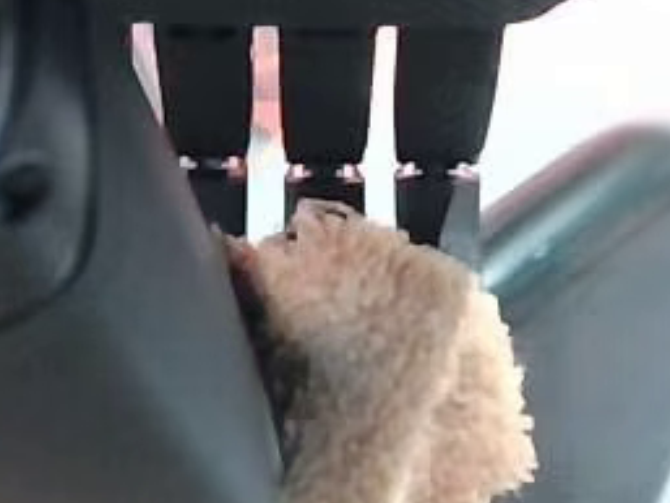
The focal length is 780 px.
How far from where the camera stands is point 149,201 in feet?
0.210

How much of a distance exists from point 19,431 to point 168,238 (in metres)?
0.021

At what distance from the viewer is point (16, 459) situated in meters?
0.069

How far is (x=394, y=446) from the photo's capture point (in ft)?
0.294

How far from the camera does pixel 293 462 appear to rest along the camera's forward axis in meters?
0.091

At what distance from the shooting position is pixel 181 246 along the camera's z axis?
6.9 centimetres

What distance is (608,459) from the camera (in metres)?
0.163

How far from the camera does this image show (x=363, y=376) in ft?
0.297

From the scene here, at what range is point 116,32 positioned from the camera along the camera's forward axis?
64 millimetres

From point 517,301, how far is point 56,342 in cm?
9.0

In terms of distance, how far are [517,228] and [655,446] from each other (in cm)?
5.5

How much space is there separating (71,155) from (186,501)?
4.1 cm

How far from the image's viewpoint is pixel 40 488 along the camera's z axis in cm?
7.2

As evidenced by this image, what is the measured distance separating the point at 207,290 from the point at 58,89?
1.08 inches

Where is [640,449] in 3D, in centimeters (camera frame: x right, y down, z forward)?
(5.9, 3.9, 16.4)

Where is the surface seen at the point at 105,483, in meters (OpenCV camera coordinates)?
(-0.022, 0.022, 0.074)

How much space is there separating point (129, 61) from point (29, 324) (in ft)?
0.083

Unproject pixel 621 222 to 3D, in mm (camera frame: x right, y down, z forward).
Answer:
(49, -5, 143)
